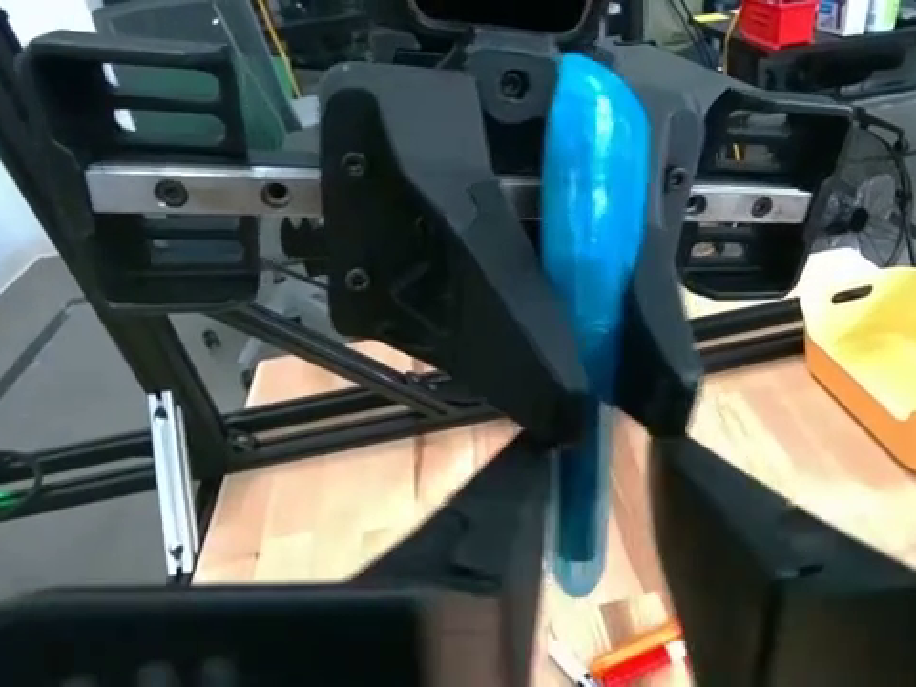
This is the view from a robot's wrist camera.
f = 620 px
In the wrist camera image, what side-to-side and up-down translation aligns the tool tip with the blue marker? (Unit: cm) 0.2 cm to the left and 5.3 cm up
At what distance from the camera does the blue marker appear? (Unit: cm) 9.0 cm
